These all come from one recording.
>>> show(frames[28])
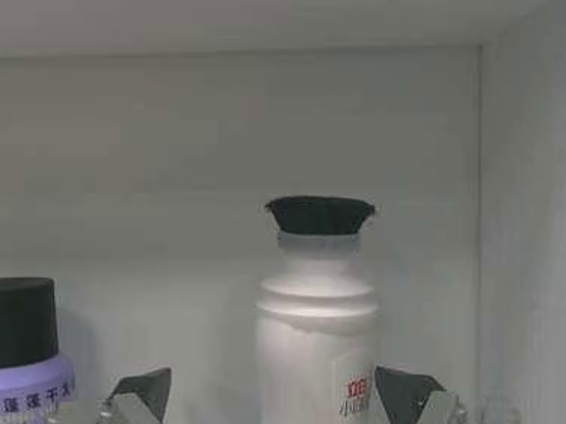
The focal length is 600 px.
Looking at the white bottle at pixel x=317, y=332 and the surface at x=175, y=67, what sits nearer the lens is the white bottle at pixel x=317, y=332.
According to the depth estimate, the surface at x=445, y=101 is 243 millimeters from the camera.
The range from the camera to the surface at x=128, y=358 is 233 millimeters.
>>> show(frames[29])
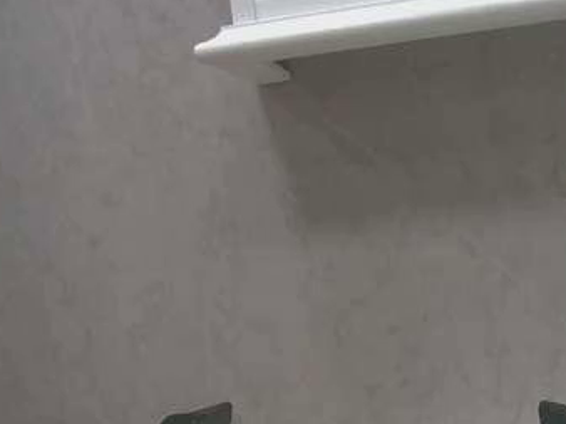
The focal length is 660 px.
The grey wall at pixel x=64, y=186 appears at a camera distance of 596 millimeters.
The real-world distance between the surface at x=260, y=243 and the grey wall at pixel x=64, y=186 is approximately 181 millimeters.
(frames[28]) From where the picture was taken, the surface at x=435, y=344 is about 244 millimeters away.
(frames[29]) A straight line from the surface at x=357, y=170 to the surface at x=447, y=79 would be 99 millimeters long.
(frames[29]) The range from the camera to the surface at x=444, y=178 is 516 millimeters.
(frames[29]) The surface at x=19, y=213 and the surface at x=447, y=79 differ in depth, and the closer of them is the surface at x=447, y=79.
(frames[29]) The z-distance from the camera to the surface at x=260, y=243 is 556 millimeters.
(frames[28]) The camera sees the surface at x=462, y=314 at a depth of 244 millimeters.
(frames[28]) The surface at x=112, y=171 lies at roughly 232 millimeters from the camera.
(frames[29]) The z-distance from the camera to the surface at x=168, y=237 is 576 millimeters.
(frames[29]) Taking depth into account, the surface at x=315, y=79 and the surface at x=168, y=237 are 182 millimeters apart.
